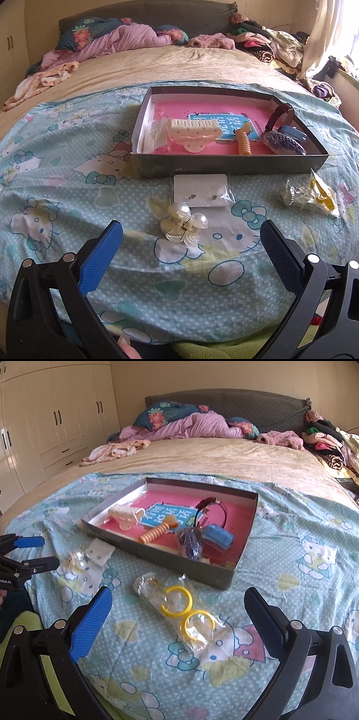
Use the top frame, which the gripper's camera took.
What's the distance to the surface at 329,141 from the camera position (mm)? Roughly 287 mm
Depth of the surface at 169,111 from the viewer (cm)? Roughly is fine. Roughly 32 cm
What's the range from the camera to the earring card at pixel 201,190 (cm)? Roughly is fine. Roughly 19 cm
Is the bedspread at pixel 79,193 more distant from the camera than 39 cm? No
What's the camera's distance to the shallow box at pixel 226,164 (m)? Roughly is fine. Roughly 0.20 m
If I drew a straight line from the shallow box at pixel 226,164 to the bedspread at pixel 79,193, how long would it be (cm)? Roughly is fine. Roughly 18 cm
